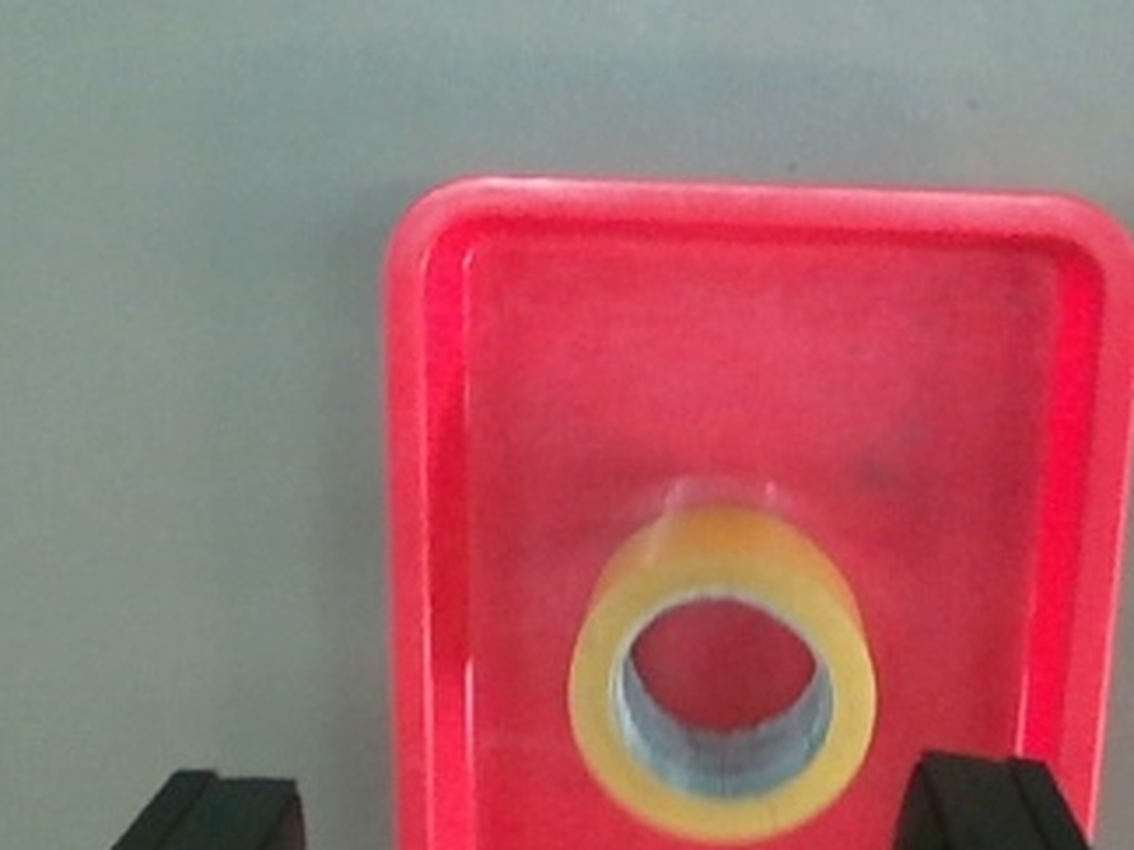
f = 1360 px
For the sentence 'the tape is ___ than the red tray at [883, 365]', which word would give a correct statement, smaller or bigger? smaller
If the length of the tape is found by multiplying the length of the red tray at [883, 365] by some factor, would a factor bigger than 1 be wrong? yes
